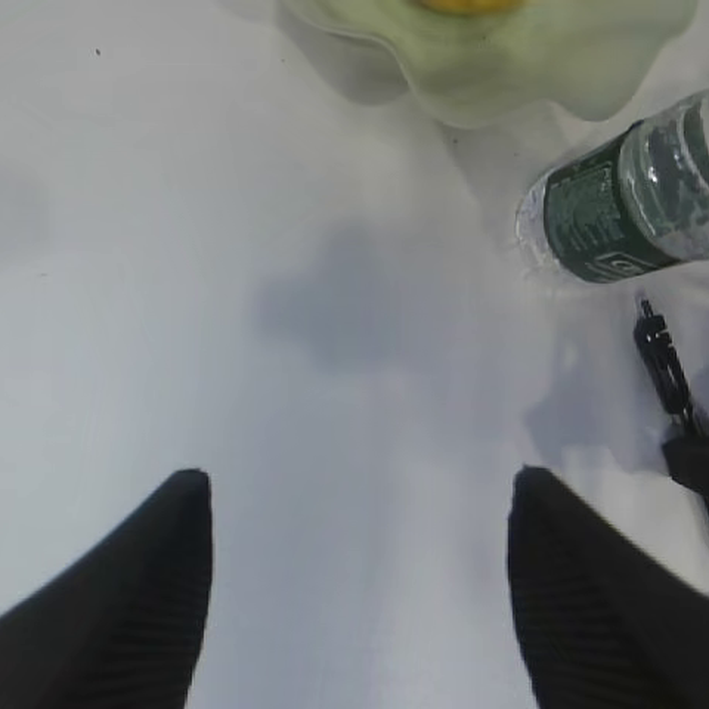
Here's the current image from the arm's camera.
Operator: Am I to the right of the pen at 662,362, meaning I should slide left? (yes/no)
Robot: no
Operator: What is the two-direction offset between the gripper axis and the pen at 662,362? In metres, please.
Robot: right 0.152 m, then down 0.073 m
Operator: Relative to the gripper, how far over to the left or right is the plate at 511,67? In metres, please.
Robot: right 0.075 m
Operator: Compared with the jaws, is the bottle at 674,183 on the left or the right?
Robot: right
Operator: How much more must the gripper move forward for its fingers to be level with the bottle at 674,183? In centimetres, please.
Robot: around 16.2 cm
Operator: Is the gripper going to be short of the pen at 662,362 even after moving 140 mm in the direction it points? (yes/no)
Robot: yes
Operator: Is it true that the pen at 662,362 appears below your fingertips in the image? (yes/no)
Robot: no
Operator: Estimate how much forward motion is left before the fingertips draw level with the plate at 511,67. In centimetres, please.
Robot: around 27.9 cm
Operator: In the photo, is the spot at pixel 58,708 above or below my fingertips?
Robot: below
